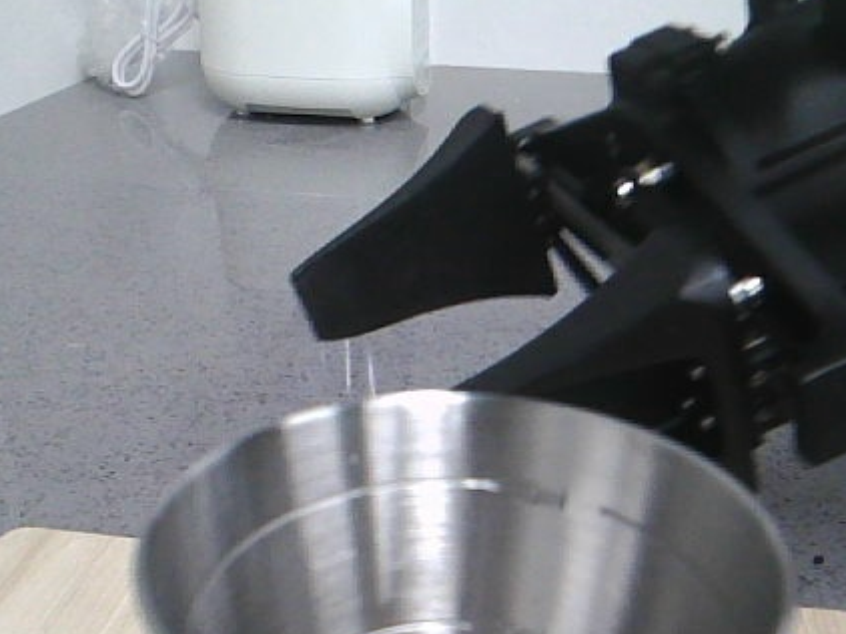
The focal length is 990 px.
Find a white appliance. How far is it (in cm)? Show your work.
Location: (313, 45)
Edges: (201, 52), (428, 52)
Apparent size = 428 - 201 = 227 px
True size ≈ 21.2 cm
Distance = focal length * true size / apparent size = 990 * 21.2 / 227 = 92.5 cm
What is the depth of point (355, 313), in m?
0.266
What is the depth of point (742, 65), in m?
0.211
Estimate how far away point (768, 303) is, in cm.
18.6
